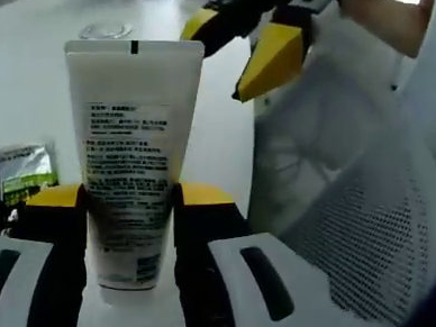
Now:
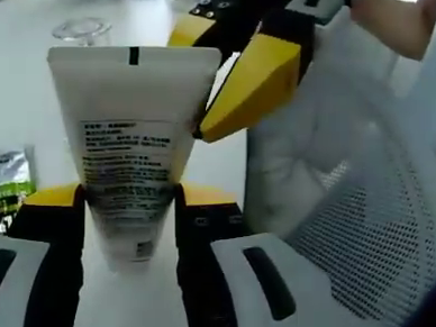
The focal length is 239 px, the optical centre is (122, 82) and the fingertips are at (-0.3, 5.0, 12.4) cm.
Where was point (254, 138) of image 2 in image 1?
[261, 133]
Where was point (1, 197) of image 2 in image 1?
[24, 187]
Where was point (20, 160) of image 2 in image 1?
[41, 153]
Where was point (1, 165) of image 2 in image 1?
[23, 158]
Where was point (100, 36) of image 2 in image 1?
[122, 38]
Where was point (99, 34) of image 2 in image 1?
[121, 36]
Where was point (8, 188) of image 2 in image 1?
[30, 179]
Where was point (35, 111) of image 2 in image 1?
[53, 108]
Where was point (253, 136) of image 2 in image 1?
[260, 131]
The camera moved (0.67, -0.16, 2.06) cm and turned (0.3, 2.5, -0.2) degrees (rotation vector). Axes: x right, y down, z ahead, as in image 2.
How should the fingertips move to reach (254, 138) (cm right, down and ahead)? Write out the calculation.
Same point in image 1: (261, 133)
Lens distortion: too large to triangulate
Depth by eye: about 27.2 cm
Right of the camera: about 17.3 cm
Down from the camera: about 7.4 cm
Offset = (right, down, depth) - fingertips = (17.3, 7.4, 27.2) - (-0.3, 5.0, 12.4) = (17.6, 2.4, 14.8) cm
Between the fingers? no
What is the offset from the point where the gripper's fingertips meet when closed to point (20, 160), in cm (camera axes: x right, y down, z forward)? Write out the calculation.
Same point in image 1: (41, 153)
Lens distortion: too large to triangulate
Depth by eye: about 26.3 cm
Right of the camera: about -12.5 cm
Down from the camera: about 9.6 cm
Offset = (right, down, depth) - fingertips = (-12.5, 9.6, 26.3) - (-0.3, 5.0, 12.4) = (-12.2, 4.6, 13.9) cm
Between the fingers? no
